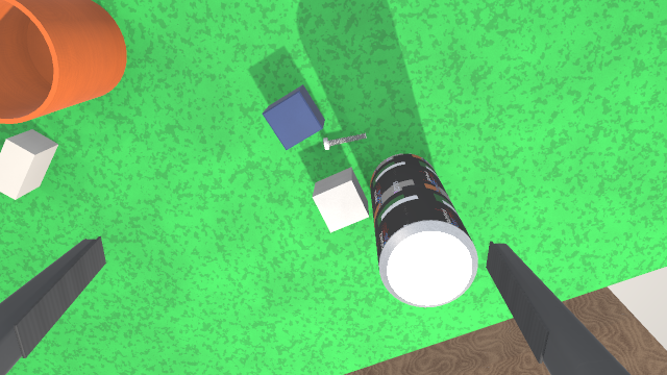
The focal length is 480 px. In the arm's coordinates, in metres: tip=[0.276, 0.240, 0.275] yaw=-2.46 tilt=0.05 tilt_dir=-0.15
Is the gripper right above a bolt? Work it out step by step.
Bolt: at (342, 141)
Spot straight below the gripper: (330, 101)
Gap right in the image ≈ 0.009 m
Gap up in the image ≈ -0.028 m
Image right, in the arm's axes = (cos(yaw), sin(yaw)) = (cos(-2.46), sin(-2.46)) = (-0.777, -0.630)
Image up, in the arm's axes = (-sin(yaw), cos(yaw)) = (0.630, -0.777)
Move = gap right × image right + gap up × image up = 0.009 × (-0.777, -0.630) + (-0.028) × (0.630, -0.777) = (-0.025, 0.016) m
New position = tip + move = (0.276, 0.240) + (-0.025, 0.016) = (0.251, 0.256) m
Distance to move = √((-0.025)² + 0.016²) = 0.030 m
Lined up (within 0.02 m)? 0.030 ≥ 0.02, so no
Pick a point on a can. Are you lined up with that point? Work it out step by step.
Can: at (419, 234)
Spot straight below the gripper: (330, 101)
Gap right in the image ≈ 0.052 m
Gap up in the image ≈ -0.044 m
Image right, in the arm's axes = (cos(yaw), sin(yaw)) = (cos(-2.46), sin(-2.46)) = (-0.777, -0.630)
Image up, in the arm's axes = (-sin(yaw), cos(yaw)) = (0.630, -0.777)
Move = gap right × image right + gap up × image up = 0.052 × (-0.777, -0.630) + (-0.044) × (0.630, -0.777) = (-0.068, 0.001) m
New position = tip + move = (0.276, 0.240) + (-0.068, 0.001) = (0.208, 0.241) m
Distance to move = √((-0.068)² + 0.001²) = 0.068 m
Lined up (within 0.02 m)? 0.068 ≥ 0.02, so no
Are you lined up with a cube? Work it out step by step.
Cube: at (294, 117)
Spot straight below the gripper: (330, 101)
Gap right in the image ≈ -0.024 m
Gap up in the image ≈ -0.005 m
Image right, in the arm's axes = (cos(yaw), sin(yaw)) = (cos(-2.46), sin(-2.46)) = (-0.777, -0.630)
Image up, in the arm's axes = (-sin(yaw), cos(yaw)) = (0.630, -0.777)
Move = gap right × image right + gap up × image up = -0.024 × (-0.777, -0.630) + (-0.005) × (0.630, -0.777) = (0.015, 0.019) m
New position = tip + move = (0.276, 0.240) + (0.015, 0.019) = (0.291, 0.259) m
Distance to move = √(0.015² + 0.019²) = 0.024 m
Lined up (within 0.02 m)? 0.024 ≥ 0.02, so no
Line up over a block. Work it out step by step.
Block: at (341, 200)
Spot straight below the gripper: (330, 101)
Gap right in the image ≈ 0.010 m
Gap up in the image ≈ -0.066 m
Image right, in the arm's axes = (cos(yaw), sin(yaw)) = (cos(-2.46), sin(-2.46)) = (-0.777, -0.630)
Image up, in the arm's axes = (-sin(yaw), cos(yaw)) = (0.630, -0.777)
Move = gap right × image right + gap up × image up = 0.010 × (-0.777, -0.630) + (-0.066) × (0.630, -0.777) = (-0.049, 0.045) m
New position = tip + move = (0.276, 0.240) + (-0.049, 0.045) = (0.227, 0.285) m
Distance to move = √((-0.049)² + 0.045²) = 0.067 m
Lined up already (within 0.02 m)? 0.067 ≥ 0.02, so no
